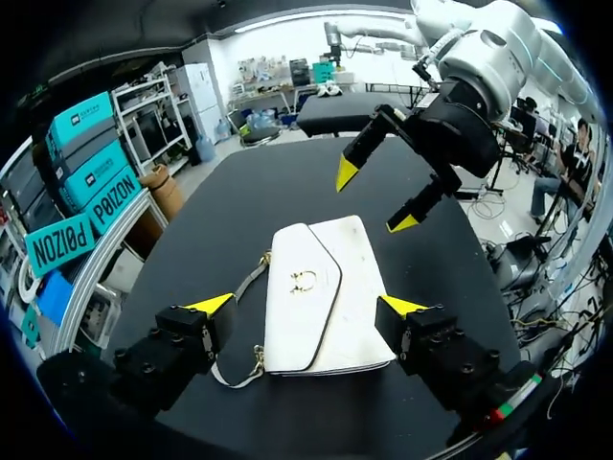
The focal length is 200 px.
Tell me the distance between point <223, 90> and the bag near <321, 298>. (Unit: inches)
212.9

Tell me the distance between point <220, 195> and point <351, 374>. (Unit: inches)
19.8

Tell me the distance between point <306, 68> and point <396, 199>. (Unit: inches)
194.8

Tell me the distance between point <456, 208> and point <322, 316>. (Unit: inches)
14.3

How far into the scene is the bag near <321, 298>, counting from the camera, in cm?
20.0

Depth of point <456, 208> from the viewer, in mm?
342

